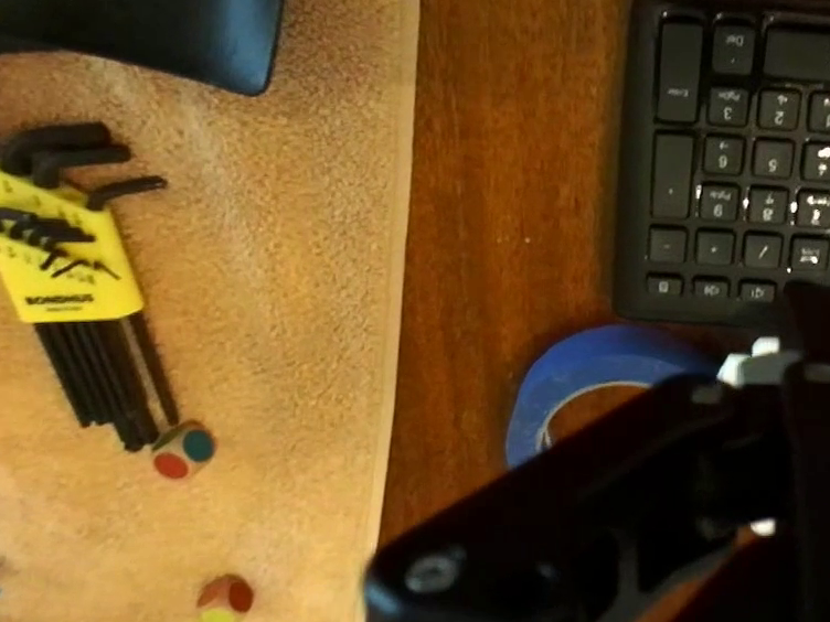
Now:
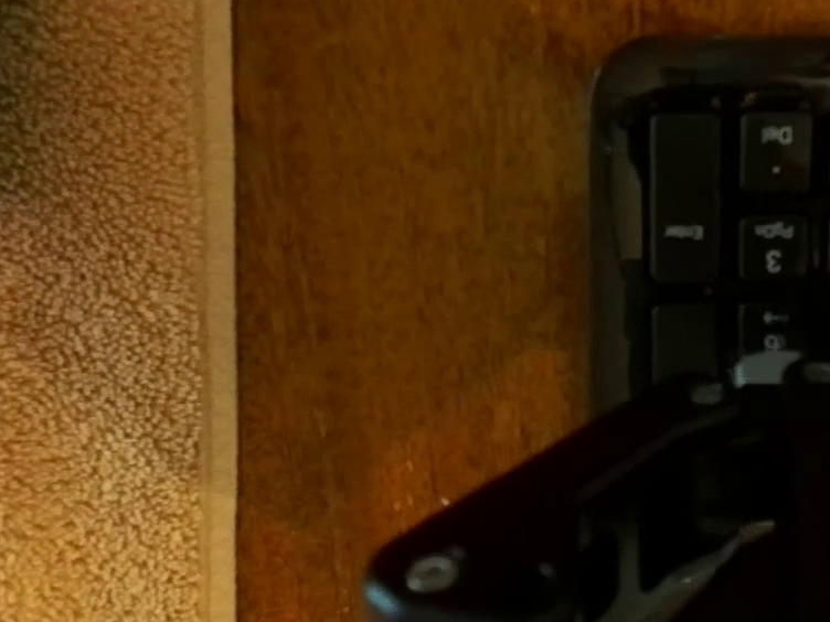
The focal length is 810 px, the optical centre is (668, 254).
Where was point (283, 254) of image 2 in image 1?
[443, 84]
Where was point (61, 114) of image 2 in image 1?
out of view
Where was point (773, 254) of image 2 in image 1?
[727, 109]
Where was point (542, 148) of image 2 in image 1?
[599, 33]
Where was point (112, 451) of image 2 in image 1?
[340, 191]
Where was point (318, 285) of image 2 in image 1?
[462, 104]
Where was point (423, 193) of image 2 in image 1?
[527, 54]
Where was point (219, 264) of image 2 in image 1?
[406, 87]
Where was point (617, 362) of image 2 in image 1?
[634, 163]
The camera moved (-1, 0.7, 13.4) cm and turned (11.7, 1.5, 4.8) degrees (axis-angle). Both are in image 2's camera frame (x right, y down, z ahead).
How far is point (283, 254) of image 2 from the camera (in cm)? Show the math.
Match in image 1: (443, 84)
Lens distortion: small
Without the rotation = (443, 84) rotated by (-11.7, -1.5, -4.8) degrees = (418, 271)
Disparity in x = 418 - 283 = 135 px
Pixels from centre = 418 - 668 = -250 px
Depth = (focal length * move right - pixels from centre * move ahead) / disparity = (810 * (-1) - (-250) * 13.4) / 135 = (-810 - (-3350)) / 135 = 2540 / 135 = 18.8 cm
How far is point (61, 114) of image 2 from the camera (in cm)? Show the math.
Match in image 1: out of view, so can't triangulate
Estimated depth ~ 17.1 cm
